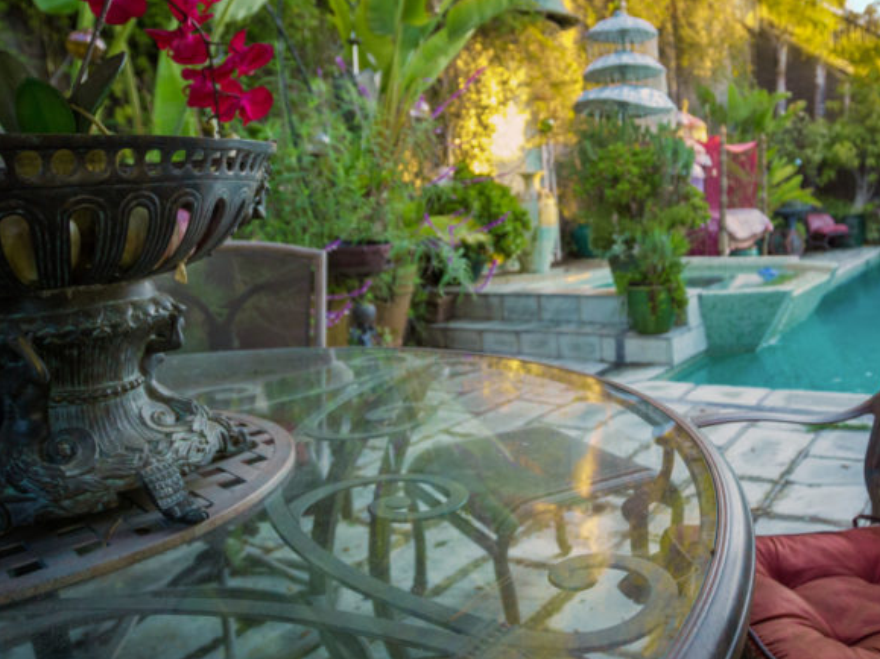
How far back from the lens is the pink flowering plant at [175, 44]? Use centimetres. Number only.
99.9
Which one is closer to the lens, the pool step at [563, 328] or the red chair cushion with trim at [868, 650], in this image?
red chair cushion with trim
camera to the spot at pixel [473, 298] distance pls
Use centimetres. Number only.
428.6
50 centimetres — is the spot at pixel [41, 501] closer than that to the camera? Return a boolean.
False
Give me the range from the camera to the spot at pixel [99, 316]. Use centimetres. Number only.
95.6
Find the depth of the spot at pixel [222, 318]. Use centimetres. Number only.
187.9
